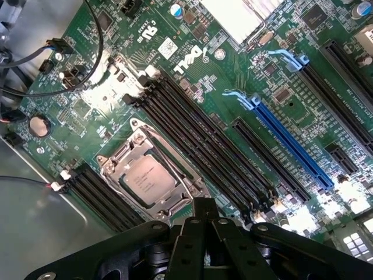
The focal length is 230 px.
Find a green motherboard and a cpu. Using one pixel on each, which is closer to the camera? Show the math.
Green motherboard: at (192, 65), depth ≈ 18.4 cm
Cpu: at (149, 180), depth ≈ 21.7 cm
Compare the depths: 18.4 < 21.7
Answer: green motherboard
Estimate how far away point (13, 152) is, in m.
0.241
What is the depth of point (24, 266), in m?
0.185
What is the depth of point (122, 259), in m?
0.088
